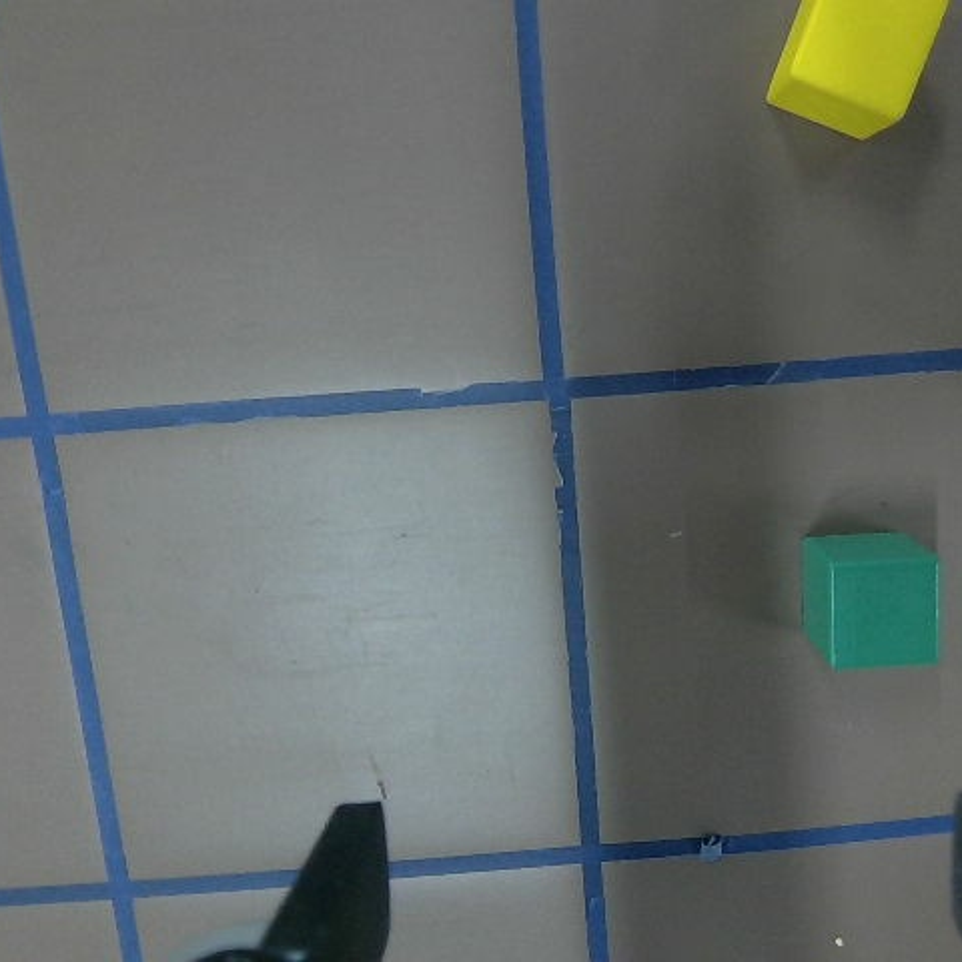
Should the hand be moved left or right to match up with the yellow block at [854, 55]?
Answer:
right
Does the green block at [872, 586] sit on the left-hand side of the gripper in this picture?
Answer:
nope
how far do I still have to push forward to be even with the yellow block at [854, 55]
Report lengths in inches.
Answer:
9.1 inches
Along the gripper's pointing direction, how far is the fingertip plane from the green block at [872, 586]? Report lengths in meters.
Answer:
0.247 meters
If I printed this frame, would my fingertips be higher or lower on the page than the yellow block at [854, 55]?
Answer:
lower
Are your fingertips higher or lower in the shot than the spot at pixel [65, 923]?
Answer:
higher
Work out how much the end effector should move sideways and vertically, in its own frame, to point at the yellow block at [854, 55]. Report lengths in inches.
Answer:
right 3.5 inches and up 8.0 inches
